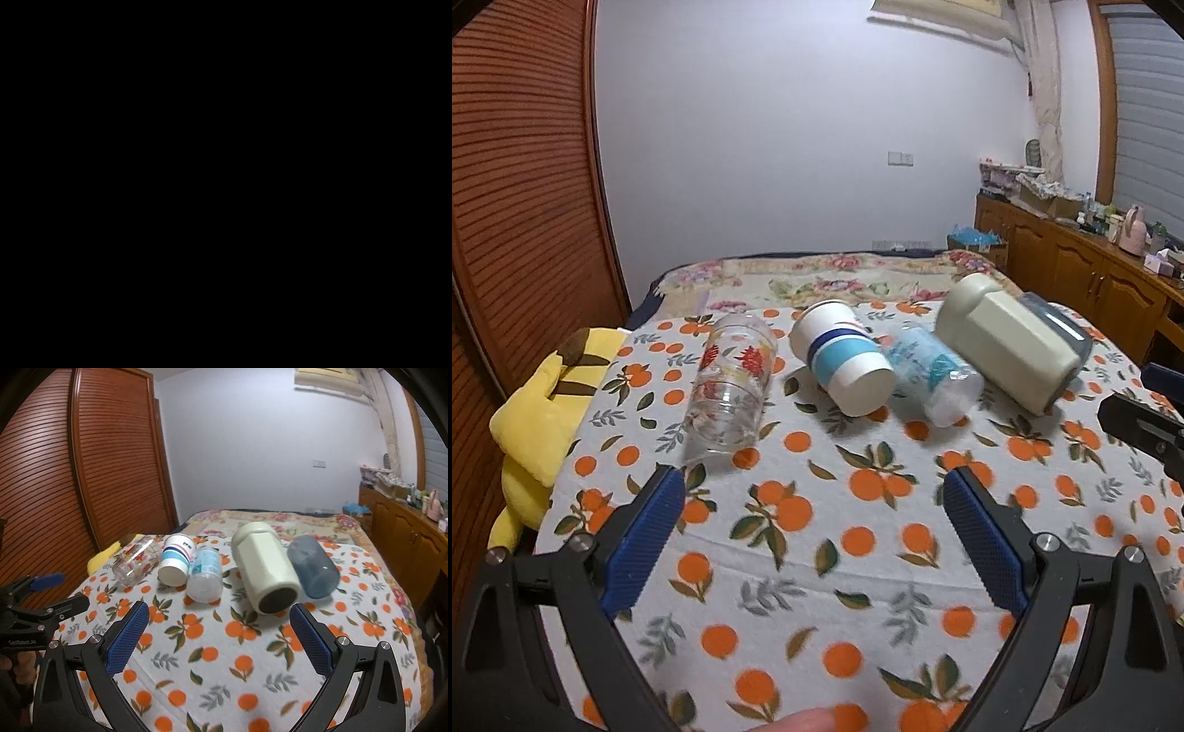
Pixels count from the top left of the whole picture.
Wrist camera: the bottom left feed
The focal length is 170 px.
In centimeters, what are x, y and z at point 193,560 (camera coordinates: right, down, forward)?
(-4.3, 1.2, 28.2)

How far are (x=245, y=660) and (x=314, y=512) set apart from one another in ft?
7.317

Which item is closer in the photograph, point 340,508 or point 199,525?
point 199,525

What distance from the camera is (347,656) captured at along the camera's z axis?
1.98 inches

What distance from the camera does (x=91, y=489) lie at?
644mm

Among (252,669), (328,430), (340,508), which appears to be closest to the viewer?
(252,669)

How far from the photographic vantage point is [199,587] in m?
0.244

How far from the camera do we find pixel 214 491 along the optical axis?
2.173 meters

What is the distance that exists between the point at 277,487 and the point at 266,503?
0.254m

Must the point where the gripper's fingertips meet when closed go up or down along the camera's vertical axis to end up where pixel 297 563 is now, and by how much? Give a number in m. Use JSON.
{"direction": "up", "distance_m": 0.021}

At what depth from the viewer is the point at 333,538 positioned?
3.000 ft

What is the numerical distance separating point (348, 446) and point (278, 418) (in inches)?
36.77

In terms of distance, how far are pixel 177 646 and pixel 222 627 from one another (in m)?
0.066

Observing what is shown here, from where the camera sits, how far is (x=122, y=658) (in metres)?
0.067

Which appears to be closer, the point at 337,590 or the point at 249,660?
the point at 249,660

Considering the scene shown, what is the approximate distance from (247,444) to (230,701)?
219.1 centimetres

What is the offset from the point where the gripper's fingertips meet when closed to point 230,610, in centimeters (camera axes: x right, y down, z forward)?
(1.5, 4.8, 11.5)

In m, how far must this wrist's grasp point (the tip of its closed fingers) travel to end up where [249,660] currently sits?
0.105

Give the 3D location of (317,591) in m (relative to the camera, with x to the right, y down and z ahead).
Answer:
(0.145, 0.057, 0.223)

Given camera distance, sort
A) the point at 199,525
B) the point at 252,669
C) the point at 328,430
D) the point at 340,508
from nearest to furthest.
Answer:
the point at 252,669 → the point at 199,525 → the point at 328,430 → the point at 340,508

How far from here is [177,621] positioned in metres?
0.235

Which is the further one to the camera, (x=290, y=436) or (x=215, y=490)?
(x=215, y=490)

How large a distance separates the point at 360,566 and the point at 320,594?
16.1 centimetres

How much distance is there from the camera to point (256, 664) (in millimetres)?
167

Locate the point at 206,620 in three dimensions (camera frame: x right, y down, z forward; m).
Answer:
(-0.020, 0.096, 0.233)

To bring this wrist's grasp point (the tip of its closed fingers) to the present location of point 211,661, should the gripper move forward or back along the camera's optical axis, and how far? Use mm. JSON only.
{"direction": "forward", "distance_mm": 48}

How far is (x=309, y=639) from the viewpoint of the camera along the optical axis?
7.8 cm
